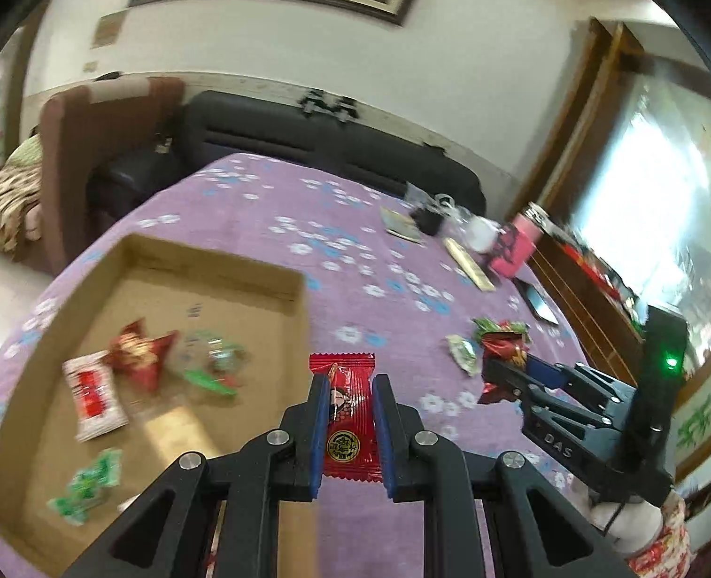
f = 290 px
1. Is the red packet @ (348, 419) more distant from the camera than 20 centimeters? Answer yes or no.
No
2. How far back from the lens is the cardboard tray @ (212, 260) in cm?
25.6 centimeters
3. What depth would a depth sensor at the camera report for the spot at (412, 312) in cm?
36.6 centimeters
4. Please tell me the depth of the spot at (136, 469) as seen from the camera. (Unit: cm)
11.2 centimeters
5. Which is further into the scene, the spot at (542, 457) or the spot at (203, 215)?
The spot at (203, 215)
